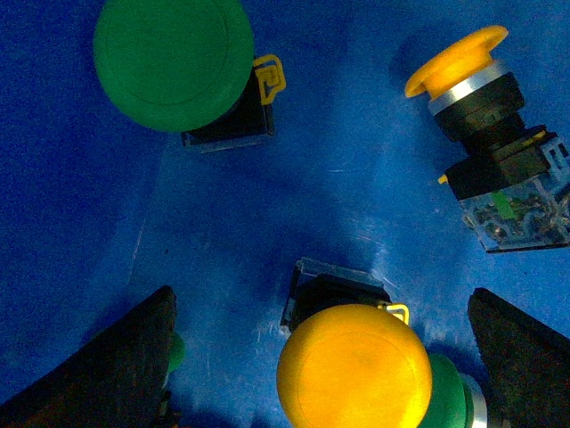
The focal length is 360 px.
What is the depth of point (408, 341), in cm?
8.3
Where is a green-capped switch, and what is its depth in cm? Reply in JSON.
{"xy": [174, 62], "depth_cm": 8.6}
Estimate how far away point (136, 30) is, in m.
0.09
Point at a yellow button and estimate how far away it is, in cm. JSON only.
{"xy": [354, 374], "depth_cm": 8.2}
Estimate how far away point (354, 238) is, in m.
0.15
